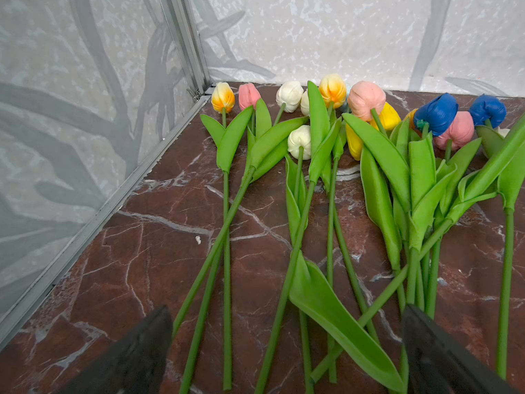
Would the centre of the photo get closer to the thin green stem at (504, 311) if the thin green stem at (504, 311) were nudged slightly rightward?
no
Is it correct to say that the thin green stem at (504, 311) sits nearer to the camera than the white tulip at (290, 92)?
yes
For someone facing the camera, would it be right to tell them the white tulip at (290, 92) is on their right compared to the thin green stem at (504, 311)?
yes
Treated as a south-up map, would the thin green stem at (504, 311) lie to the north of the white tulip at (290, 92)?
yes
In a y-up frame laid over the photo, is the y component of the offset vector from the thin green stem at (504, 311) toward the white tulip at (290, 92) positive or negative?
positive
